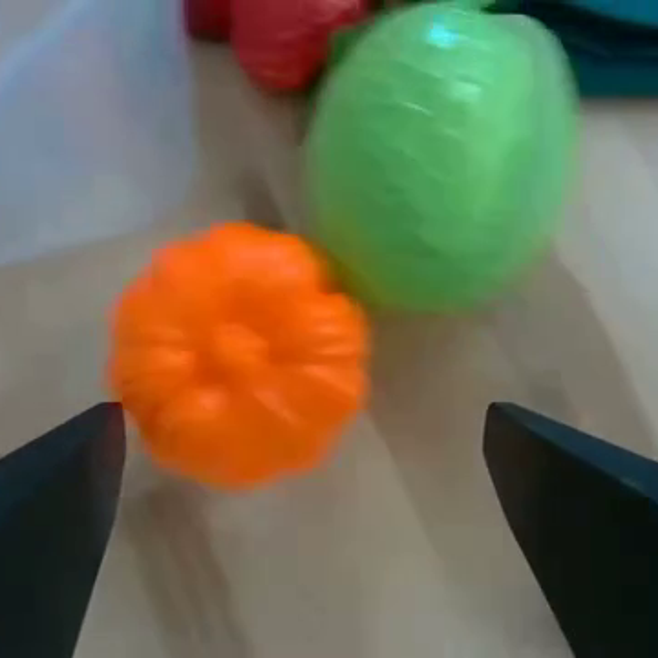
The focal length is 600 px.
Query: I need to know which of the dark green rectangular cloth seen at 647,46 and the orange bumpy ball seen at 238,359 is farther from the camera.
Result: the dark green rectangular cloth
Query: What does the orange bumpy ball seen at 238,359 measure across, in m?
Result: 0.043 meters
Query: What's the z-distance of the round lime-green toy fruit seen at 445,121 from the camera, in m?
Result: 0.105 meters
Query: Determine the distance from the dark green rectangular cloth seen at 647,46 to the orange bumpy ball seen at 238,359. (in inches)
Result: 4.9 inches
